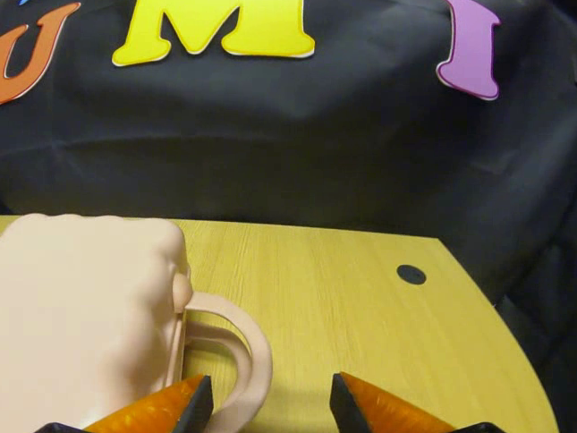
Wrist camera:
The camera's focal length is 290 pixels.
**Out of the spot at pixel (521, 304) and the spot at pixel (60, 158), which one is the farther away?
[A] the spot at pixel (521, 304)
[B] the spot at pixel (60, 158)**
A

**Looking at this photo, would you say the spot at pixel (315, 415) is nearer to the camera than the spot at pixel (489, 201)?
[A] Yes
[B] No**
A

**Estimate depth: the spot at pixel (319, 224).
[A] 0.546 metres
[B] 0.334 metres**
A

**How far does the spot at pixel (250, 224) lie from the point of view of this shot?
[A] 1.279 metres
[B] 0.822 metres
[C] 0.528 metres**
C

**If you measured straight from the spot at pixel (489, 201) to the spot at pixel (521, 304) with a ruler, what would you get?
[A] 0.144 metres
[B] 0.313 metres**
B

